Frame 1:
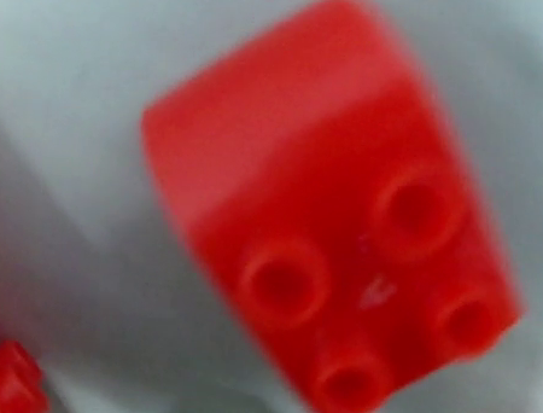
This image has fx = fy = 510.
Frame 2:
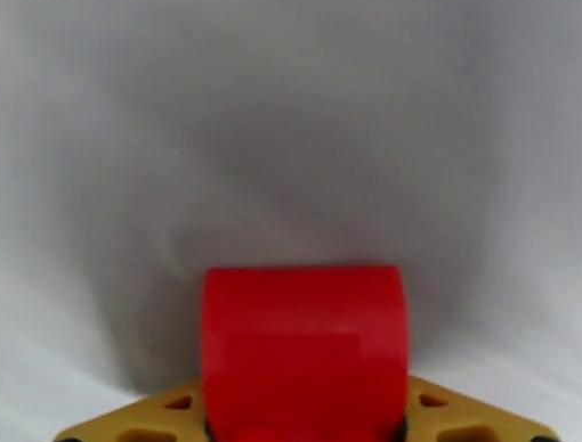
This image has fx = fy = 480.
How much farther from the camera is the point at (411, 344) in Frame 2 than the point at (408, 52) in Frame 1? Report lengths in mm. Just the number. 27
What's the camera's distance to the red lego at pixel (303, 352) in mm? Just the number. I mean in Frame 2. 70
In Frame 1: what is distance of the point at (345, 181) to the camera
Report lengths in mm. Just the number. 54
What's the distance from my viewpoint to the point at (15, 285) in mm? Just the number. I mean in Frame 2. 77
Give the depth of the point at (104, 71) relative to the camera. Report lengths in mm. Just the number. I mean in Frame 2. 60
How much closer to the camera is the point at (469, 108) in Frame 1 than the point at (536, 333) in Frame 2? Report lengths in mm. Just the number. 31
